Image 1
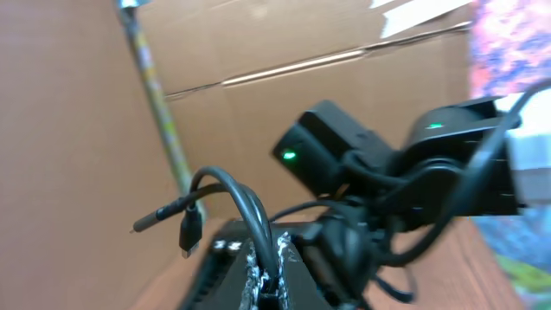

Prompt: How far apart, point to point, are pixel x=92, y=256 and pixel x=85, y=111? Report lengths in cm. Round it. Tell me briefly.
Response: The distance is about 32 centimeters.

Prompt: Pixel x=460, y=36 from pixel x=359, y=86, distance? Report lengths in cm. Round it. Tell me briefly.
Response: It's about 23 centimeters.

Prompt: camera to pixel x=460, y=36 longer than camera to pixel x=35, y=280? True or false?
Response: True.

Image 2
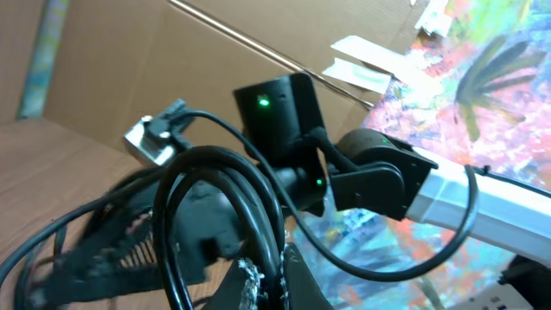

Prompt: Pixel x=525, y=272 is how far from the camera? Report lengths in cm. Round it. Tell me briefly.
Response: 30 centimeters or so.

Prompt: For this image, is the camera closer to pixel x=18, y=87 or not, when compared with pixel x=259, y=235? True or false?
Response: False.

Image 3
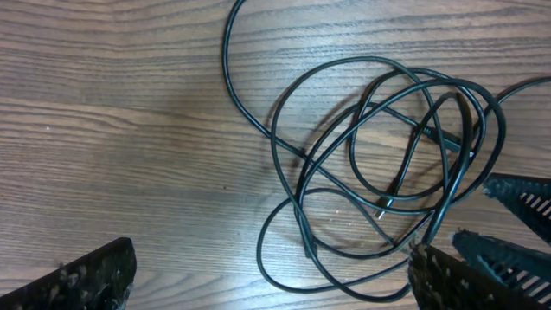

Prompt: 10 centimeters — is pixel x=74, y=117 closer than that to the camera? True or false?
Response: False.

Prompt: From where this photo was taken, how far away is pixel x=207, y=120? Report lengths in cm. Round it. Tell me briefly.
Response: 25 centimeters, roughly.

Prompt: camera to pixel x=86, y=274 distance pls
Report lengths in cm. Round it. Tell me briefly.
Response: I'd say 7 centimeters.

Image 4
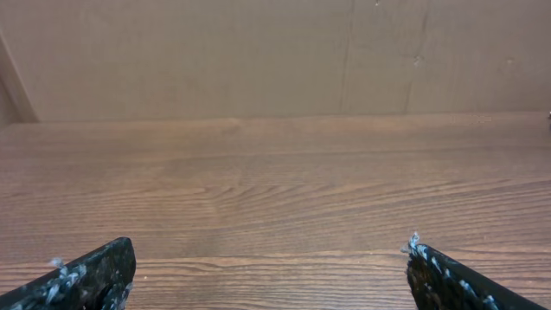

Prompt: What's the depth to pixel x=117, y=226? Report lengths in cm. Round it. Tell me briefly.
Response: The depth is 34 centimeters.

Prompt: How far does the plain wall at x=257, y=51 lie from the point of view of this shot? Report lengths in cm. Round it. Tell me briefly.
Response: Close to 56 centimeters.

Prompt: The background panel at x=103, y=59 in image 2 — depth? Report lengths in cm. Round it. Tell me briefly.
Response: Looks like 72 centimeters.

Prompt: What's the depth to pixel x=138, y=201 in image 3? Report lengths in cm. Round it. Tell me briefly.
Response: Its depth is about 26 centimeters.

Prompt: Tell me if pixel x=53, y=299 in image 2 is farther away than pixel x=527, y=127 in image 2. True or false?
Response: False.

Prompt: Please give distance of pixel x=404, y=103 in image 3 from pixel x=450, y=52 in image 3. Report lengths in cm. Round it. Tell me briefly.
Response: ~6 centimeters

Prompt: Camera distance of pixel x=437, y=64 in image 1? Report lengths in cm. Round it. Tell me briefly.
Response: I'd say 62 centimeters.

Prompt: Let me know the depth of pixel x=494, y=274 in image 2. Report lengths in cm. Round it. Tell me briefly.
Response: Roughly 102 centimeters from the viewpoint.

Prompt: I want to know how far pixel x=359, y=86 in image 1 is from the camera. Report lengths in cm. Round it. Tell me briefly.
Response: It's 69 centimeters away.

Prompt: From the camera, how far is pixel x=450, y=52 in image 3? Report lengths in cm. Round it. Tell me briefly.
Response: Looks like 25 centimeters.

